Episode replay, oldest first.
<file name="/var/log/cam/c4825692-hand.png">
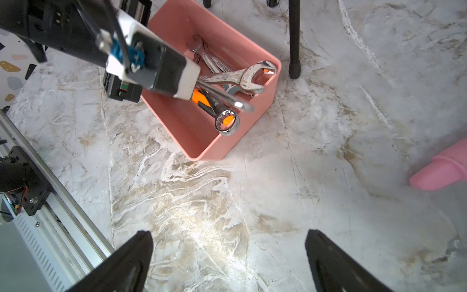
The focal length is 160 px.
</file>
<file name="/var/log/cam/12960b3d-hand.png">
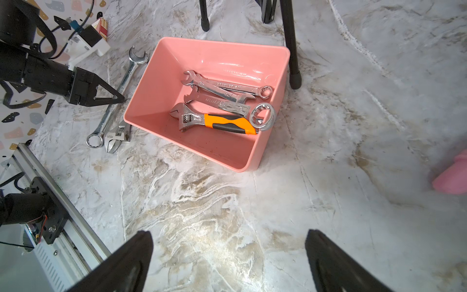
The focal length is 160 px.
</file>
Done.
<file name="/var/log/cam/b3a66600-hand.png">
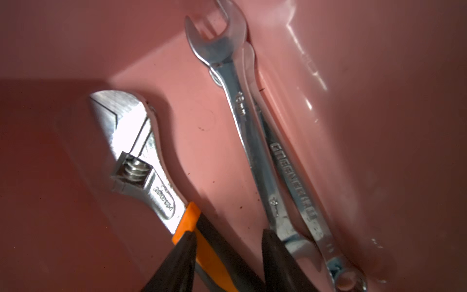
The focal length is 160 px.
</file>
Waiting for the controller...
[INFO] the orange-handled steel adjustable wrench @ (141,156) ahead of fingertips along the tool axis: 2.3 centimetres
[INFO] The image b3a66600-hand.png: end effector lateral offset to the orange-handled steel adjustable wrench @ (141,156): Left 5.4 centimetres
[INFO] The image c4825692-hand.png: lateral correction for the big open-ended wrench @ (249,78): Right
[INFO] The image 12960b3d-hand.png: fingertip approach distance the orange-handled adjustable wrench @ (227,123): 20.3 centimetres
